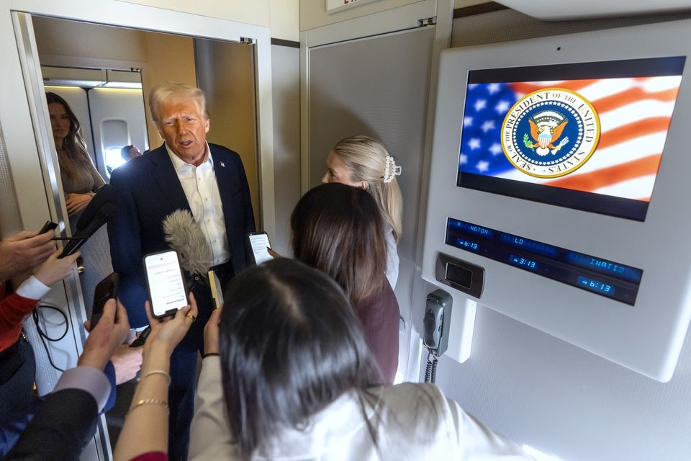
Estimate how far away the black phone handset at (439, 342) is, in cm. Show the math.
Edge pixels: (440, 288), (430, 382)
True size ≈ 32.4 cm
Size in the image = √((440 − 430)² + (382 − 288)²) = 95 px
Focal length ≈ 370 px
Depth = focal length × true size / size in the image = 370 × 32.4 / 95 = 126.2 cm
